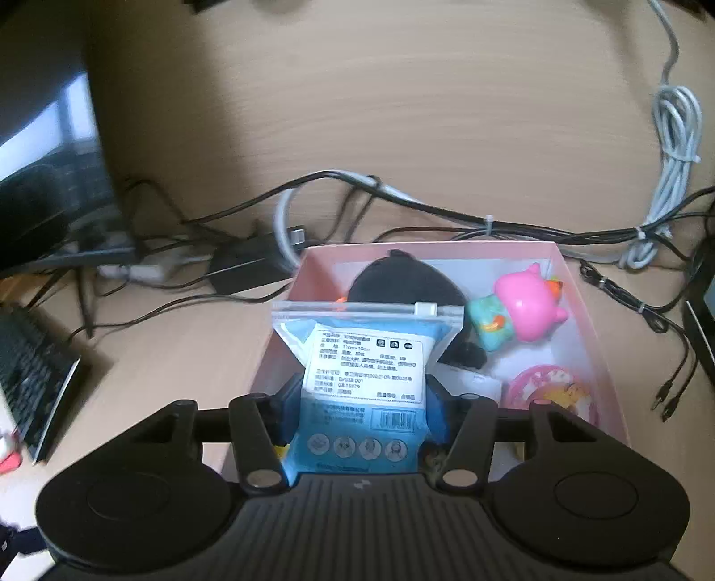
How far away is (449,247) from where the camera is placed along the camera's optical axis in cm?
22.7

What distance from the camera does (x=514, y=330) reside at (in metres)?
0.201

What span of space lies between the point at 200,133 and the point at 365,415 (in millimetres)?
340

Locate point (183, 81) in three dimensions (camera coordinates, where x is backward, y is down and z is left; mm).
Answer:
(-253, -236, 188)

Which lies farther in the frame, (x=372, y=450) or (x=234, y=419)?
(x=372, y=450)

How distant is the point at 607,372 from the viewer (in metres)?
0.140

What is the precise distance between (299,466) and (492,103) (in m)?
0.286

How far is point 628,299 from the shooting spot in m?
0.235

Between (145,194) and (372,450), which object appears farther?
(145,194)

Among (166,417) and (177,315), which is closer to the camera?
(166,417)

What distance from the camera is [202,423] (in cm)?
7.9

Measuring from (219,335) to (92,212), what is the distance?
17.4cm

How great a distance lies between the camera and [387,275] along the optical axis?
0.640 feet

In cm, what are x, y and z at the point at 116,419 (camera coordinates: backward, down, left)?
(-23.0, 10.5, 22.5)

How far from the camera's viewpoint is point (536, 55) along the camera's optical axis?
0.183 metres

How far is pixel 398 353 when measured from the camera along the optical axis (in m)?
0.124

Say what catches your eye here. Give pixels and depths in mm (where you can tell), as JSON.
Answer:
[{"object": "pink box", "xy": [595, 340]}, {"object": "blue zip-bag packet", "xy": [364, 380], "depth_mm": 118}, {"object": "pink pig toy", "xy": [523, 309], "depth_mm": 194}]

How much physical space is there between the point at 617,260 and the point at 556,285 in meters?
0.153
